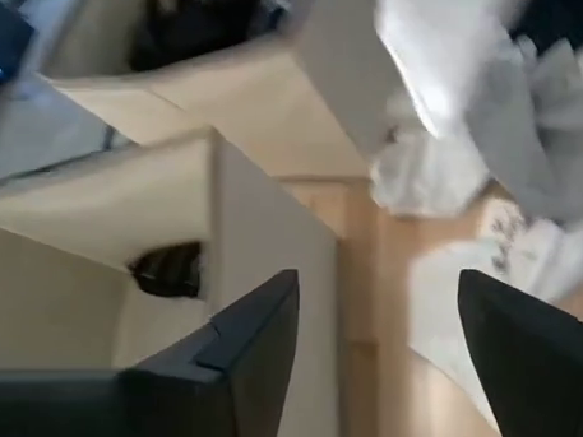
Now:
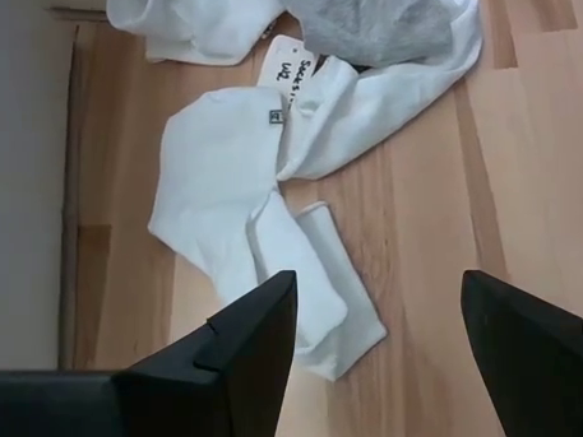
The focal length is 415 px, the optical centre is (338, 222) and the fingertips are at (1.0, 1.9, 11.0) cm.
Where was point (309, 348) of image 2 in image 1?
out of view
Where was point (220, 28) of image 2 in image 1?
[443, 192]
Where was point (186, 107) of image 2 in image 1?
[426, 255]
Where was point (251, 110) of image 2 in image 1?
[480, 260]
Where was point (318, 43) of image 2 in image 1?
[528, 209]
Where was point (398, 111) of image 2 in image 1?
out of view
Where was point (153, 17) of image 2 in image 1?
[400, 195]
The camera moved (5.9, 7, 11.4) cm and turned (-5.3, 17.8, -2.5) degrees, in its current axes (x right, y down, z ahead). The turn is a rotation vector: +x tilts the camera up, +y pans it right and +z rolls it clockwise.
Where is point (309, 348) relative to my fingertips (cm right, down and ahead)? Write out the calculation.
In image 1: out of view, so can't triangulate
Estimated depth ≈ 18.9 cm
Right of the camera = (x − centre x) × depth ÷ focal length = (309 − 338) × 18.9 ÷ 415 = -1.3 cm
Down from the camera = (y − centre y) × depth ÷ focal length = (348 − 222) × 18.9 ÷ 415 = 5.7 cm
Offset = (right, down, depth) − fingertips = (-1.3, 5.7, 18.9) − (1.0, 1.9, 11.0) = (-2.3, 3.8, 7.9) cm
If I closed now, would that point be between the fingertips? no
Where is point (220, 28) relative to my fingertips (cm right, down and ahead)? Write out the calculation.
In image 1: (443, 192)
Lens distortion: small
Without the rotation = (443, 192) rotated by (5.3, -17.8, 2.5) degrees = (314, 156)
Disparity in y = 156 − 28 = 128 px
Pixels from centre = 156 − 222 = -66 px
Depth = (focal length × move down − pixels from centre × move ahead) ÷ disparity = (415 × 7 − (-66) × 11.4) ÷ 128 = (2905 − (-752.4)) ÷ 128 = 3657.4 ÷ 128 = 28.6 cm
Right of the camera ≈ -8.2 cm
Down from the camera ≈ -13.5 cm
Offset = (right, down, depth) − fingertips = (-8.2, -13.5, 28.6) − (1.0, 1.9, 11.0) = (-9.2, -15.4, 17.6) cm
If I closed now, would that point be between the fingertips? no
